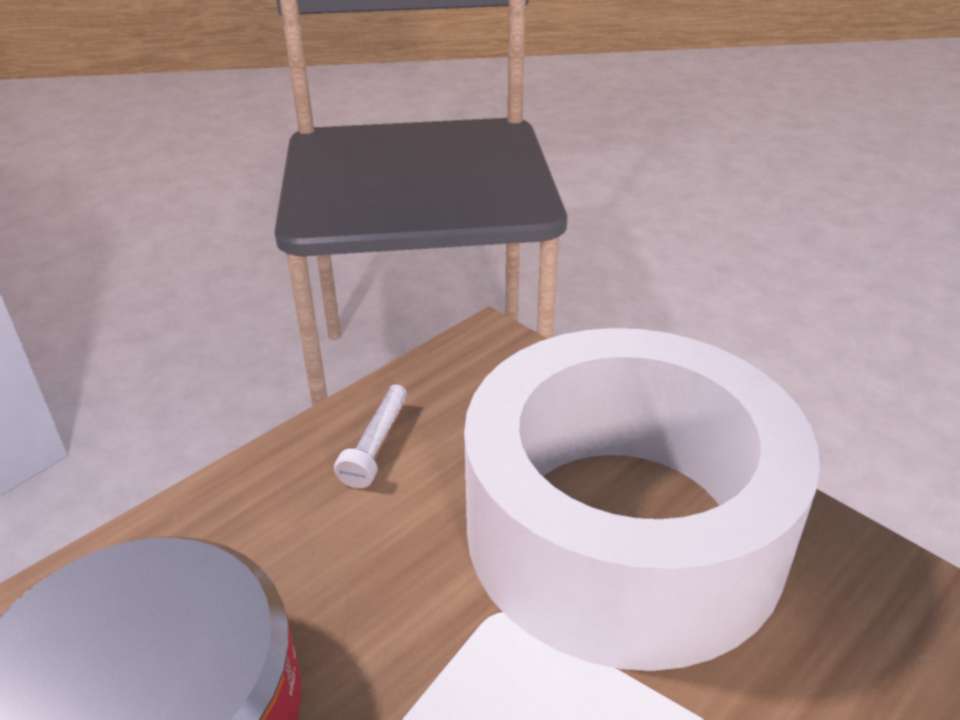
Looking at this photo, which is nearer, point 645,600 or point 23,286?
point 645,600

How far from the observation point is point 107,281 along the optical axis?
201.7 cm

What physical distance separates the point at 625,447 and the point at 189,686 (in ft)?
0.586

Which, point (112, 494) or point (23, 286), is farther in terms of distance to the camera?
point (23, 286)

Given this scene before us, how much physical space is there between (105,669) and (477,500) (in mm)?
111

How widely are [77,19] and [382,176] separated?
2.203 m

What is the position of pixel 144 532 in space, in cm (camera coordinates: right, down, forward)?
(-11.9, 6.1, 30.6)

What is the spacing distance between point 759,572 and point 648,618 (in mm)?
34

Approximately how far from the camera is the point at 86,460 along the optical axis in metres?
1.544

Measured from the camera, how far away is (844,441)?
5.142 feet

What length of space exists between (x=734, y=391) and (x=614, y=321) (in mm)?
1599

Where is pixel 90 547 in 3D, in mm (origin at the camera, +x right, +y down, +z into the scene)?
(-136, 65, 300)

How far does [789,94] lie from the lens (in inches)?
114.79

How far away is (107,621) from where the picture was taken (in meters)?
0.235

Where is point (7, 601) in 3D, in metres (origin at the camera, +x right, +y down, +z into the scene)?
(-0.155, 0.079, 0.283)

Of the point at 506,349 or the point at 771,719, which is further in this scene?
the point at 506,349

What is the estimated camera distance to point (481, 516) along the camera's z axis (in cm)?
26.6

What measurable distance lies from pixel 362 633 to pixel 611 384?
0.122 meters

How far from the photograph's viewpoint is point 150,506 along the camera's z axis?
0.315 meters

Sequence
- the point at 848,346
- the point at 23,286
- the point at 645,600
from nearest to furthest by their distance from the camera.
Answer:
the point at 645,600 → the point at 848,346 → the point at 23,286

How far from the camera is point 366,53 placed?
317.3 cm

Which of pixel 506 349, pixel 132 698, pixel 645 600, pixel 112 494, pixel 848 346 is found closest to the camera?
pixel 132 698

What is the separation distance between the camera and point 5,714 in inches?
8.41
